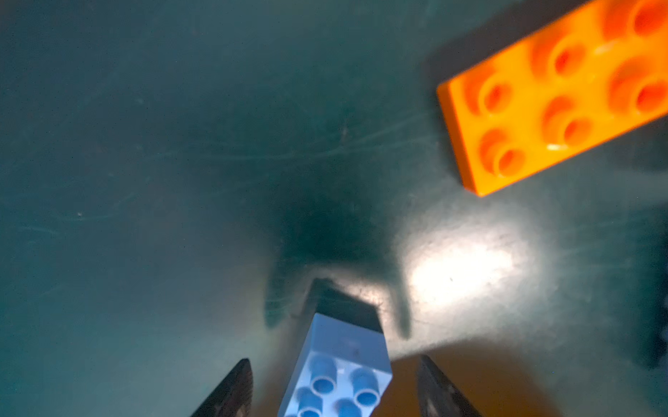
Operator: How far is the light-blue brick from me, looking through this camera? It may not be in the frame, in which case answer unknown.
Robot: about 8.4 centimeters
